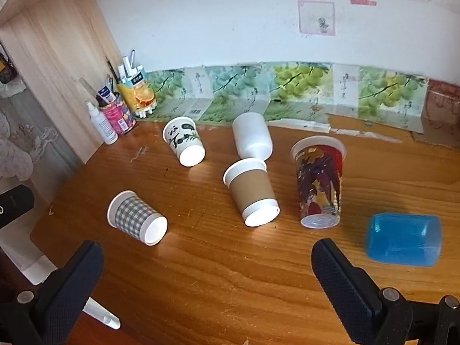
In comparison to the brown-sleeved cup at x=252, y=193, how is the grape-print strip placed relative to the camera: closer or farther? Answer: farther
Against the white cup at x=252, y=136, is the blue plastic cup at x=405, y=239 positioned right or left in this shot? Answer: right
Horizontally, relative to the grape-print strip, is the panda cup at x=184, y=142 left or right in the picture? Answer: left
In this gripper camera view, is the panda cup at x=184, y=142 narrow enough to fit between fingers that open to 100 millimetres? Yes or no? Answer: yes
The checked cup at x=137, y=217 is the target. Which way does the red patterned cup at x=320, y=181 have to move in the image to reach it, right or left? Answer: left
